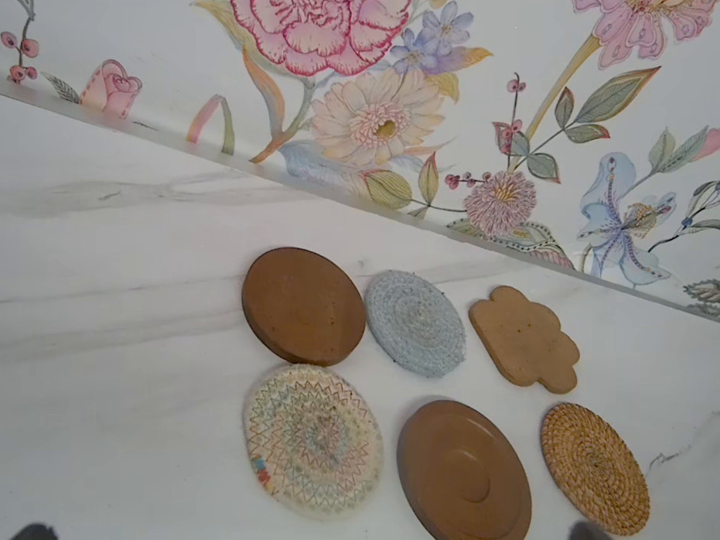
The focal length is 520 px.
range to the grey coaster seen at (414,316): 47.8 centimeters
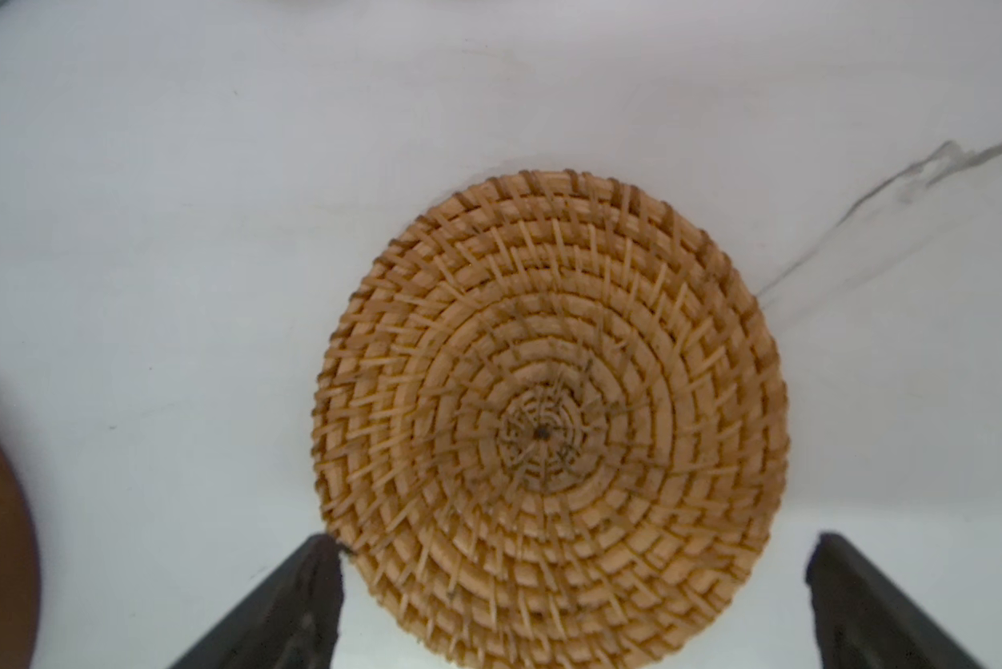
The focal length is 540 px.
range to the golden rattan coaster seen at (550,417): 11.9 centimeters
